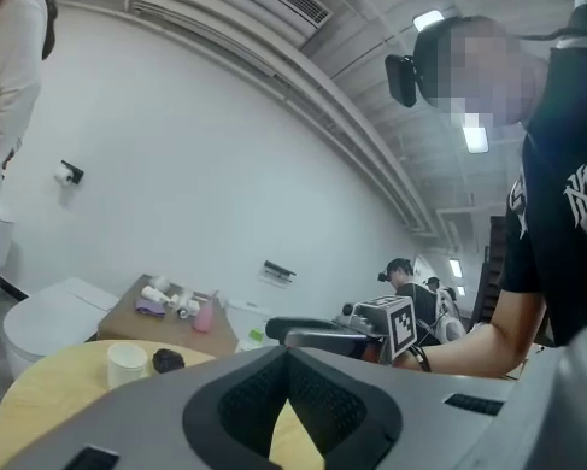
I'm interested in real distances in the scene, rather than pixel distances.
So how far is the spot at (254, 187) from the spot at (176, 341)? No need to be exact.
about 46 in
In this image, which is closer: the spot at (176, 341) or the spot at (353, 346)?
the spot at (353, 346)
Does the spot at (254, 187) appear deeper in the image than the spot at (204, 265)? (yes/no)
yes
I'm wondering how far the spot at (253, 248) is from the spot at (230, 207). No need to be exact.
about 14 in
How far back is the spot at (253, 248) relative to the spot at (183, 164), as seen by the camera? No need to be exact.
about 11 in
Depth reading at the spot at (230, 207)? No need to be exact.
about 51 in
